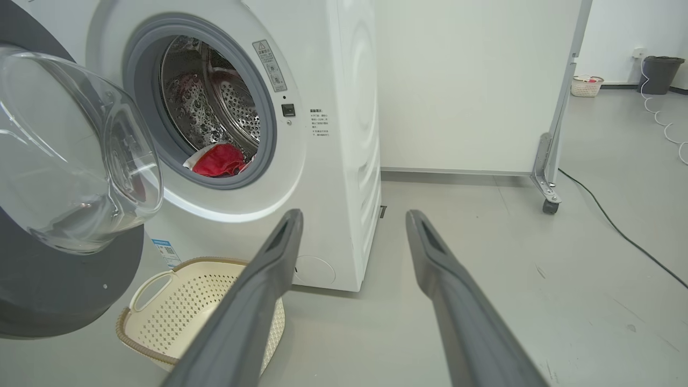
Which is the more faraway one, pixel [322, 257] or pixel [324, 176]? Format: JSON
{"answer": "pixel [322, 257]"}
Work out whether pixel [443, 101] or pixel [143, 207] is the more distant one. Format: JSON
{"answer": "pixel [443, 101]"}
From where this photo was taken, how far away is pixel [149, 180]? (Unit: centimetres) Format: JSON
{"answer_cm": 41.4}
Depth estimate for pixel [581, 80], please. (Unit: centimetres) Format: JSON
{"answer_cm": 208.7}
